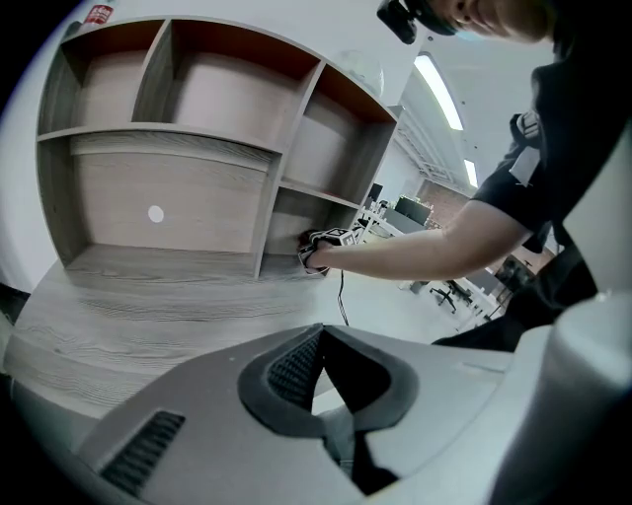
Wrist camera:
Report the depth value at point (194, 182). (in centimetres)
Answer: 30.6
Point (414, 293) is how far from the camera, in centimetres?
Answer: 220.9
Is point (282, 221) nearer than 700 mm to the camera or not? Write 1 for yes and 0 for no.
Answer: 1
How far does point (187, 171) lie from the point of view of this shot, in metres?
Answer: 0.280
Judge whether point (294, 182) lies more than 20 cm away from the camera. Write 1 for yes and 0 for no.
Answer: 1
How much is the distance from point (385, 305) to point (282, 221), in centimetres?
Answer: 52.9
